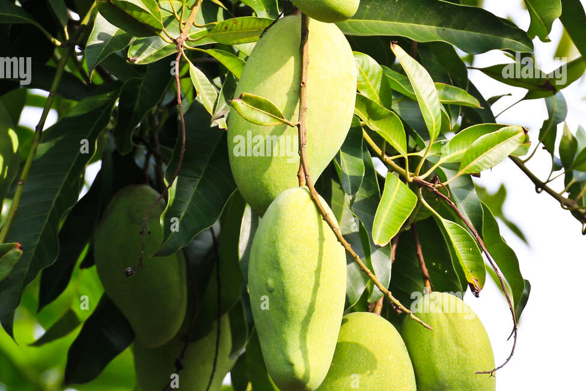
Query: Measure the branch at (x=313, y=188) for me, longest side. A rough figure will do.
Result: ~200mm.
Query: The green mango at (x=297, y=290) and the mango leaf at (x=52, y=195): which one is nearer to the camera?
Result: The green mango.
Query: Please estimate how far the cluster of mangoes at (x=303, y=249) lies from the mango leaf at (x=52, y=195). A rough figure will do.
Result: ~363mm.
